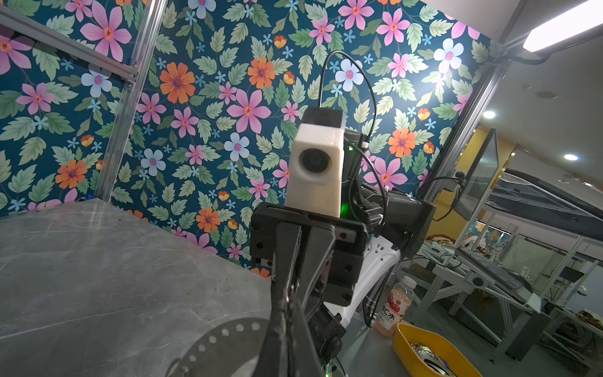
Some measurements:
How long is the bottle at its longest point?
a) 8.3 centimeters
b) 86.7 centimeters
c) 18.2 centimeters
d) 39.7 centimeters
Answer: c
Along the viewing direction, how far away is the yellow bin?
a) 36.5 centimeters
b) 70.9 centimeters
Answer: b
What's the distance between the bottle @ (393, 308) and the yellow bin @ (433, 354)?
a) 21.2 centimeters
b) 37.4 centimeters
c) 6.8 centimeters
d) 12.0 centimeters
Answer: a
